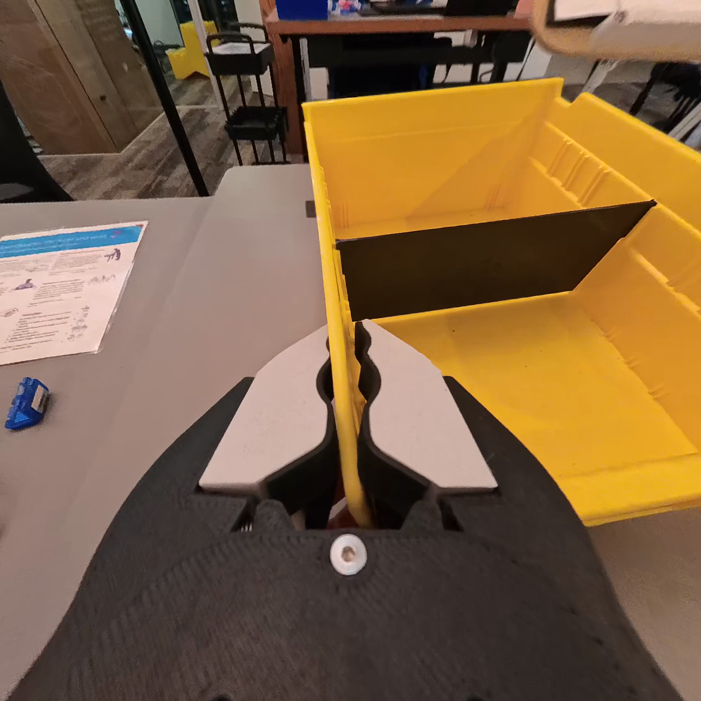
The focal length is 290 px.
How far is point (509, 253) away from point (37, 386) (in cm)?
41.7

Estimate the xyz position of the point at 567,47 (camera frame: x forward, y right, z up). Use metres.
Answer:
(0.310, 0.229, 0.319)

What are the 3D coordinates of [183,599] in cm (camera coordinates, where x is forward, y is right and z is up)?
(4.4, -2.5, -3.7)

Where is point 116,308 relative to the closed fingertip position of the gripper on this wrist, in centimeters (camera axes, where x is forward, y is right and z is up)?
(22.2, -29.1, 4.2)

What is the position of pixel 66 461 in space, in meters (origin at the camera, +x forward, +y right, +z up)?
(0.251, -0.243, -0.095)

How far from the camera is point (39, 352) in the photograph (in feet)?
1.060

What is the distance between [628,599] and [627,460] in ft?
0.241

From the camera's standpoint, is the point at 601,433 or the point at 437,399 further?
the point at 601,433

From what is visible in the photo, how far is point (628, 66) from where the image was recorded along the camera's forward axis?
13.082 feet

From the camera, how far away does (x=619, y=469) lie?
0.385 ft

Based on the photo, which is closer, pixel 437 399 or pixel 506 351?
pixel 437 399

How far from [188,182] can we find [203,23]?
193.0cm

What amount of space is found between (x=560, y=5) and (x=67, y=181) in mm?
3015

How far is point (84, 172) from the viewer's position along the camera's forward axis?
7.173 feet

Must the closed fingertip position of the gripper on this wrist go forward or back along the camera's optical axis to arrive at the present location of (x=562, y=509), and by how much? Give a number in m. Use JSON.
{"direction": "back", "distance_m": 0.084}

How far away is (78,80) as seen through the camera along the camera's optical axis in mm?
2036

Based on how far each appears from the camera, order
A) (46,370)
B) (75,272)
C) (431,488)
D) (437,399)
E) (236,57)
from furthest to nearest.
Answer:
(236,57) > (75,272) > (46,370) > (437,399) > (431,488)

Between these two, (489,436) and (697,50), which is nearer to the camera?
(489,436)

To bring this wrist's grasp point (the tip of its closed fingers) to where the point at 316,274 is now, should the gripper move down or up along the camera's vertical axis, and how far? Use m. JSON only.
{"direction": "up", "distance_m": 0.076}

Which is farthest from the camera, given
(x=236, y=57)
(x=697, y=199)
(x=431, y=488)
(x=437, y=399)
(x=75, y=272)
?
(x=236, y=57)

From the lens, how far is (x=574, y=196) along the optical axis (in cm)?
22.1

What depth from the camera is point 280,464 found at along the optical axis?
67 mm

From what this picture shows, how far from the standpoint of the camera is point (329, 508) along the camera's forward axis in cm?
19.0

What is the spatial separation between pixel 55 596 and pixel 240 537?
0.260m

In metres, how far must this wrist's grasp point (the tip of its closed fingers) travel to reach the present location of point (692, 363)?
0.189

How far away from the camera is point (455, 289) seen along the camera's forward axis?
8.29 inches
